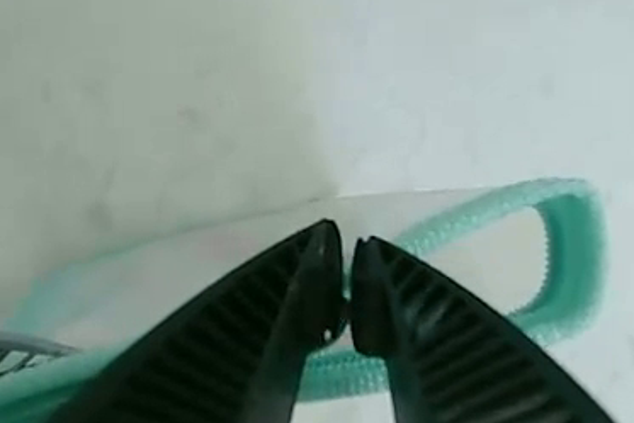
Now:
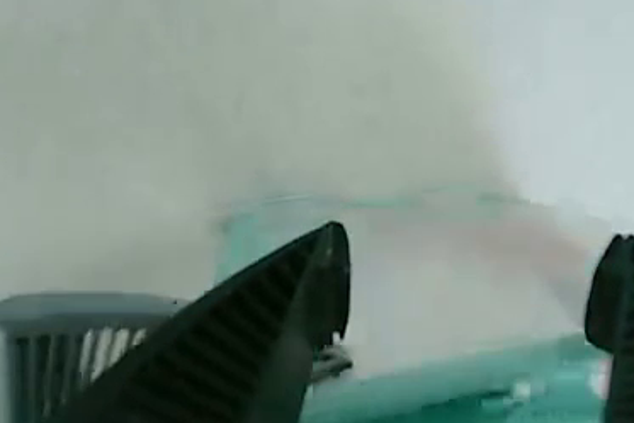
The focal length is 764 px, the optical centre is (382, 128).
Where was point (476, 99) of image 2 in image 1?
[276, 74]
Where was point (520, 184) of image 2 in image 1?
[331, 154]
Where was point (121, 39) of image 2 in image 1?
out of view
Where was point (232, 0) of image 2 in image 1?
out of view
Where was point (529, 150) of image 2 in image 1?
[336, 118]
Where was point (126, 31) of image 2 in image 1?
out of view
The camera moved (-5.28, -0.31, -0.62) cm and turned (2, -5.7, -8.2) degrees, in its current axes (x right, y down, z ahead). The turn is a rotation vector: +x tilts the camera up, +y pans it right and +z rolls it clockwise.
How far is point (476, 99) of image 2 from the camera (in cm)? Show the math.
Match in image 1: (276, 74)
Lens distortion: small
Corrected for the turn = (276, 74) rotated by (-2, 5.7, 8.2) degrees = (359, 92)
Parallax in x = 359 − 476 = -117 px
Pixels from centre = 359 − 382 = -23 px
Depth = (focal length × move right − pixels from centre × move ahead) ÷ parallax = (764 × (-5.28) − (-23) × (-0.62)) ÷ (-117) = (-4033.92 − 14.26) ÷ (-117) = -4048.18 ÷ (-117) = 34.6 cm
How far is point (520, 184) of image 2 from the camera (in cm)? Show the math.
Match in image 1: (331, 154)
Lens distortion: small
Corrected for the turn = (331, 154) rotated by (-2, 5.7, 8.2) degrees = (402, 178)
Parallax in x = 402 − 520 = -118 px
Pixels from centre = 402 − 382 = 20 px
Depth = (focal length × move right − pixels from centre × move ahead) ÷ parallax = (764 × (-5.28) − 20 × (-0.62)) ÷ (-118) = (-4033.92 − (-12.4)) ÷ (-118) = -4021.52 ÷ (-118) = 34.1 cm
